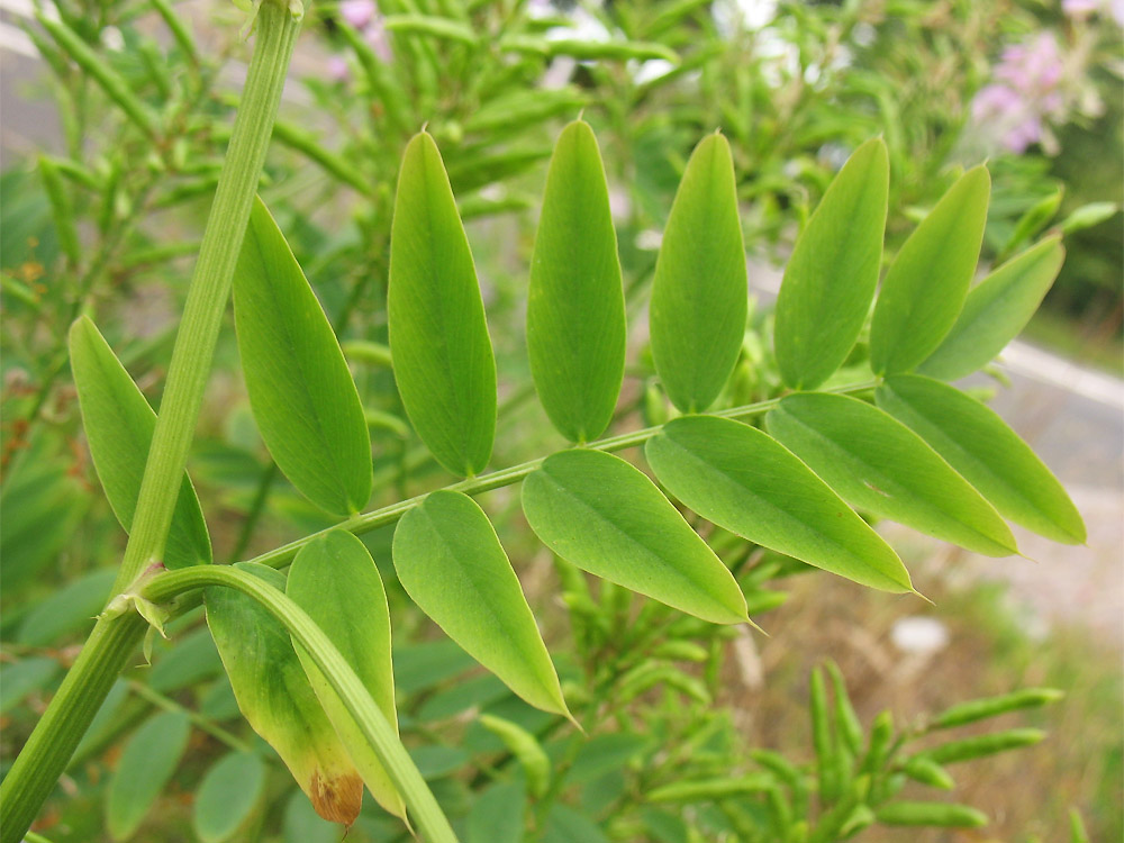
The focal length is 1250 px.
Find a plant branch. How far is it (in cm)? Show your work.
Position in the image: (510, 476)
Endpoints: (254, 561), (870, 381)
Span in the image = √((870 − 254)² + (561 − 381)²) = 642 px
Actual span ≈ 7.8 cm
Distance = focal length × actual span / span in the image = 1250 × 7.8 / 642 = 15.2 cm
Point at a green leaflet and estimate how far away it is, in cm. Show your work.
Position in the image: (437, 317)
Endpoints: (414, 138), (461, 472)
Span in the image = √((461 − 414)² + (472 − 138)²) = 337 px
Actual span ≈ 3.9 cm
Distance = focal length × actual span / span in the image = 1250 × 3.9 / 337 = 14.5 cm
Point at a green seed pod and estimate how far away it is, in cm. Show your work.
Position in the image: (995, 706)
Endpoints: (930, 724), (1062, 691)
Span in the image = √((1062 − 930)² + (724 − 691)²) = 136 px
Actual span ≈ 2.5 cm
Distance = focal length × actual span / span in the image = 1250 × 2.5 / 136 = 23.0 cm
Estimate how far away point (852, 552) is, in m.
0.142
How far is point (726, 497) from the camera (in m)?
0.150
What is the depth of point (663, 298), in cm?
15.6
